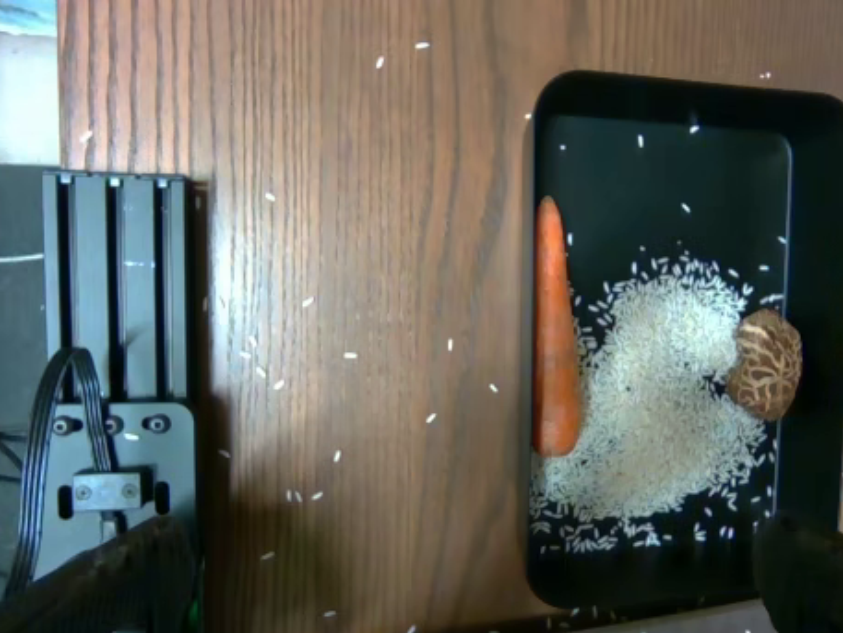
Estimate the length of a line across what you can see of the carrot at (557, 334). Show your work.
True size ≈ 12.6 cm
Endpoints: (556, 455), (559, 215)
Size in the image = √((559 - 556)² + (455 - 215)²) = 240 px
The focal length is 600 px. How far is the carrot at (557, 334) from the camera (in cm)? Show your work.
Depth = focal length · true size / size in the image = 600 · 12.6 / 240 = 31.5 cm
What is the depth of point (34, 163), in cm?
28.7
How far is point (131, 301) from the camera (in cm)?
27.1
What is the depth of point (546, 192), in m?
0.325
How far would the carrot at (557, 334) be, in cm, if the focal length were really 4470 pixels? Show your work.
Depth = focal length · true size / size in the image = 4470 · 12.6 / 240 = 234.7 cm
